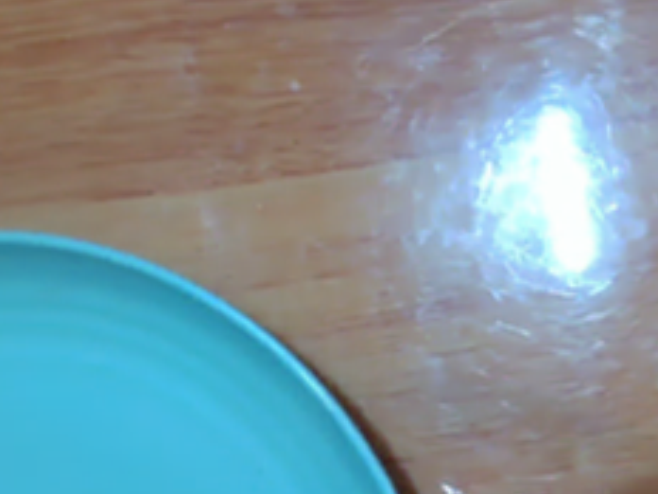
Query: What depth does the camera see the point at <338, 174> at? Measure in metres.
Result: 0.284 m
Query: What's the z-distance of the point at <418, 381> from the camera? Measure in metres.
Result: 0.276 m
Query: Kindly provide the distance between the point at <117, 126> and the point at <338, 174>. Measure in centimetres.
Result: 5.3 cm
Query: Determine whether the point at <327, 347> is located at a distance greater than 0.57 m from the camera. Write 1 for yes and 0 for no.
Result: 0
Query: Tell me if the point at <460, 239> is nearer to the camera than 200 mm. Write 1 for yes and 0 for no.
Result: 0
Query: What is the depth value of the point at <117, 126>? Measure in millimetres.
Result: 295 mm
